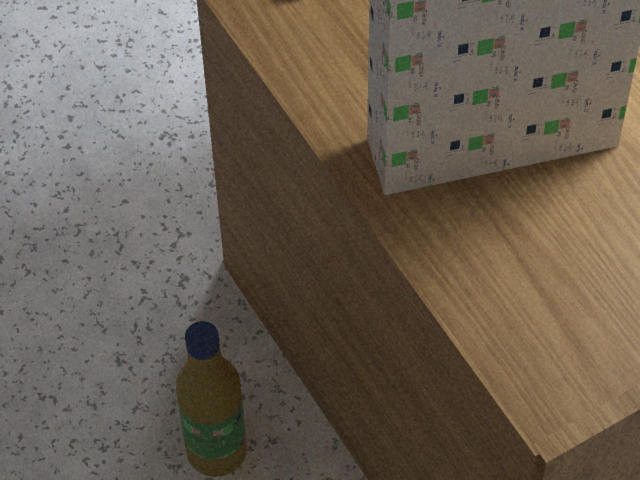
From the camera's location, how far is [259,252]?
1867 mm

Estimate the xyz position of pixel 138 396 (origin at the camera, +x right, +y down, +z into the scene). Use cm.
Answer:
(-18.1, 15.6, 195.1)

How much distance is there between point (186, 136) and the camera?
211.6cm

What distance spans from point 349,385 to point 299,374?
0.540 ft

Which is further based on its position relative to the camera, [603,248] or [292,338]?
[292,338]

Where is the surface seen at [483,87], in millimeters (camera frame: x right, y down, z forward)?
(120, -112, 1436)

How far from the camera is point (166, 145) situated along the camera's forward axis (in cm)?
211.0

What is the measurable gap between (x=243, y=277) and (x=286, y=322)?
97mm

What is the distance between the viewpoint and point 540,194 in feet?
5.02

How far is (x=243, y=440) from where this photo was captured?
1.88 metres

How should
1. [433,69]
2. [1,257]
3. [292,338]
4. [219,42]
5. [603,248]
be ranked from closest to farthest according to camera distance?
1. [433,69]
2. [603,248]
3. [219,42]
4. [292,338]
5. [1,257]

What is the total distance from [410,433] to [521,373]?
0.26 metres

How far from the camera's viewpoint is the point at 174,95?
214.4 cm

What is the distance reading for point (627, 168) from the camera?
154.1 centimetres

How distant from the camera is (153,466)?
6.270ft

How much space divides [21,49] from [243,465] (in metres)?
0.57

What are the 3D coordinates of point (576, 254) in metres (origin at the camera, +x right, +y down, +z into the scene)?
(0.197, 0.011, 1.500)

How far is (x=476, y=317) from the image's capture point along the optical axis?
1472 millimetres

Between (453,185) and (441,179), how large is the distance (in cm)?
1.2

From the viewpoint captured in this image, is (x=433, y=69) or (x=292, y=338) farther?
(x=292, y=338)

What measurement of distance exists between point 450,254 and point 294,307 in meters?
0.37

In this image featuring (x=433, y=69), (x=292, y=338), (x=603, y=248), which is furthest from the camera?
(x=292, y=338)

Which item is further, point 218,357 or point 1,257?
point 1,257
